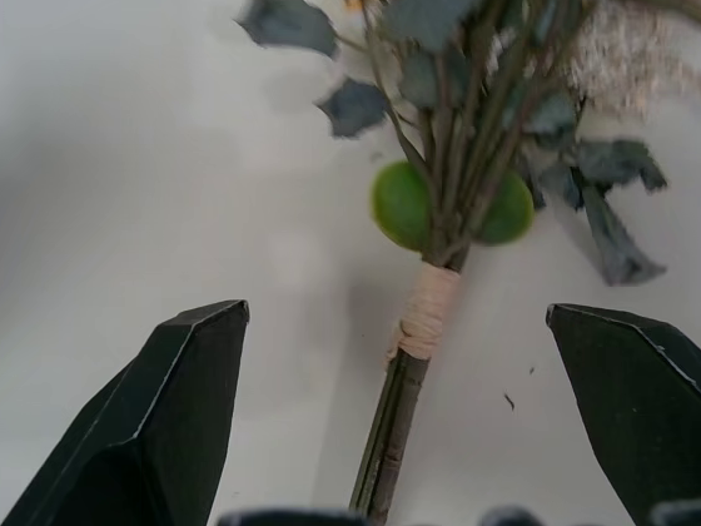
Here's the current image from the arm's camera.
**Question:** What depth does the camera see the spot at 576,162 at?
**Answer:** 0.151 m

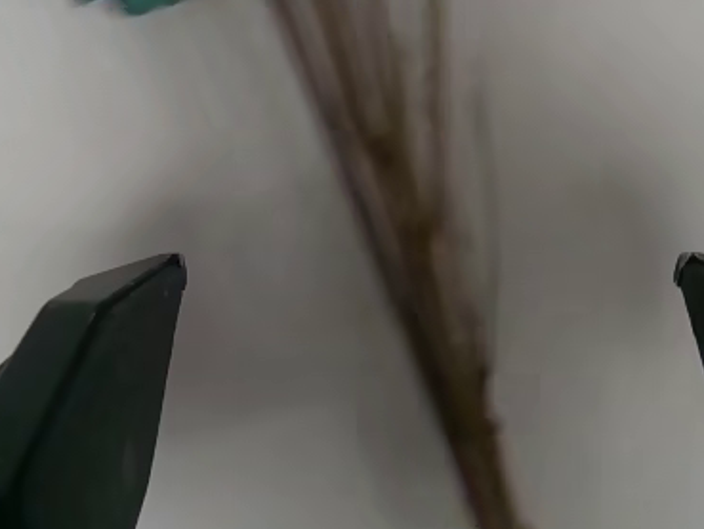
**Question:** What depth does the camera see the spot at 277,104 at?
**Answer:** 0.119 m

